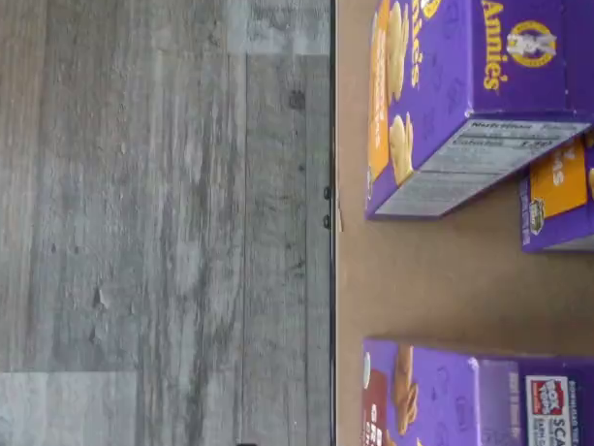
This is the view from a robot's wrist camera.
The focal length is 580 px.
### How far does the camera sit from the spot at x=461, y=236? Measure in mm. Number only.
384

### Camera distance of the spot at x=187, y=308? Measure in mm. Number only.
435

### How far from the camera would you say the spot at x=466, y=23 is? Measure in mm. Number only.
196

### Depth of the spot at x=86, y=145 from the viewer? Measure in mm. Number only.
453

